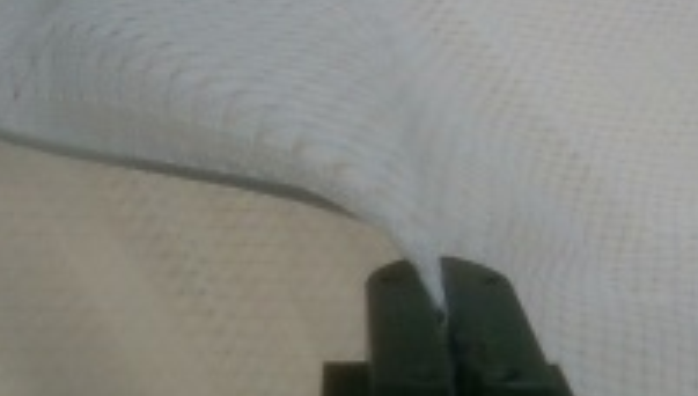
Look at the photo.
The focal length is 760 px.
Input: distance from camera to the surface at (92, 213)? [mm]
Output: 232 mm.
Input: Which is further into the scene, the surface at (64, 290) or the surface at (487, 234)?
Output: The surface at (487, 234).
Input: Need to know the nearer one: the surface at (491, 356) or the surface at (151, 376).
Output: The surface at (491, 356).
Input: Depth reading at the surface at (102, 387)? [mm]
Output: 208 mm.
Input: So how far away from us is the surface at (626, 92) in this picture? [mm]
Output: 308 mm.
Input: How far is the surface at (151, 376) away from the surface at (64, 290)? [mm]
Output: 36 mm.
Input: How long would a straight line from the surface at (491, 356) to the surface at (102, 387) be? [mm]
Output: 155 mm.
